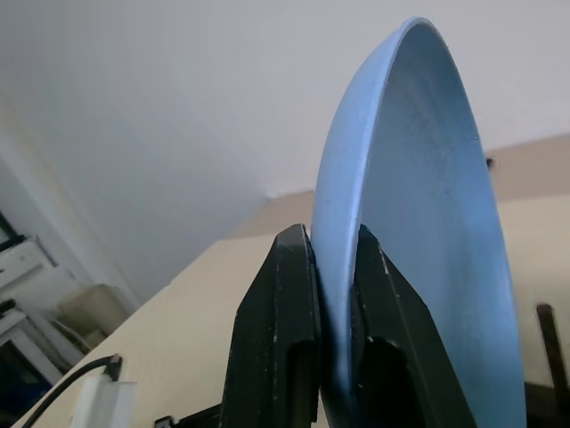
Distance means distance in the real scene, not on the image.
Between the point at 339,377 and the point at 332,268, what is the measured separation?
1.9 centimetres

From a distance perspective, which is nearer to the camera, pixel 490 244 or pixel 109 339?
pixel 490 244

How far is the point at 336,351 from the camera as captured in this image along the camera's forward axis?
0.06 metres

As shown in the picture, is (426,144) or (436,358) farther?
(426,144)

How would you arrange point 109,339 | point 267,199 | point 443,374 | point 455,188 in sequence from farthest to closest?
point 267,199 > point 109,339 > point 455,188 > point 443,374

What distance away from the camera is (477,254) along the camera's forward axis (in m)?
0.21

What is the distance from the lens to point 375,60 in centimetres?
8.7

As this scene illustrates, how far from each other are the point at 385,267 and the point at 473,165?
0.540 feet

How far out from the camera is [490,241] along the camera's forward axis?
0.21 metres

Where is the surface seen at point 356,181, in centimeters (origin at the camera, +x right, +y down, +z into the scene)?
(1.5, -0.6, 6.9)

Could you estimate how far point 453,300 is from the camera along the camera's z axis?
7.47 inches

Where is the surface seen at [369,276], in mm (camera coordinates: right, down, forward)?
(17, 12, 66)

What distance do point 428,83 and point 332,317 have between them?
135 millimetres

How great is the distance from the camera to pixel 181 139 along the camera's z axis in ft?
2.93

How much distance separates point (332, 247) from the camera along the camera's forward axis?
2.74 inches

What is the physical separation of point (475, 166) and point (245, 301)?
0.18m

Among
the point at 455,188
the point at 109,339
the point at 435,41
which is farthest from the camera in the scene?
the point at 109,339

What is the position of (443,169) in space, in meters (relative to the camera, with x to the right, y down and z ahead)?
(0.090, -0.024, 0.193)

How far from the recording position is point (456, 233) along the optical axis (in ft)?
0.66

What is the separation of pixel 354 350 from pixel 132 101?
3.194ft

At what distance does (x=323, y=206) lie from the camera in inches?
2.97
